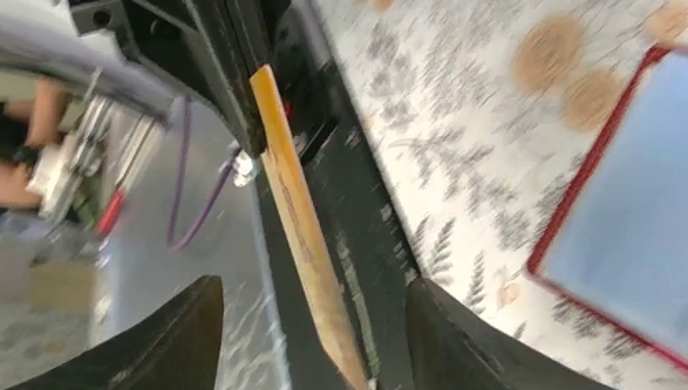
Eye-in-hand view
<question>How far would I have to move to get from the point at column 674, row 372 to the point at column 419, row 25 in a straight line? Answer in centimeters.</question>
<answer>26.0 centimeters</answer>
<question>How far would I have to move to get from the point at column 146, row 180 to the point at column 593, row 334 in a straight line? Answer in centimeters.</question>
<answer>70.9 centimeters</answer>
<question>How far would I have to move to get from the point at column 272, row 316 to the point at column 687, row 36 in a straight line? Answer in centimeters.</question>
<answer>29.8 centimeters</answer>
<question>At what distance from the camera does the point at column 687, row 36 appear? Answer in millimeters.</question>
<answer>234 millimeters</answer>
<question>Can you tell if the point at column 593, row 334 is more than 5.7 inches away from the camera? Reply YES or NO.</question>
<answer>YES</answer>
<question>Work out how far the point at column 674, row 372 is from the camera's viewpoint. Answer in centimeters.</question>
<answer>19.8 centimeters</answer>
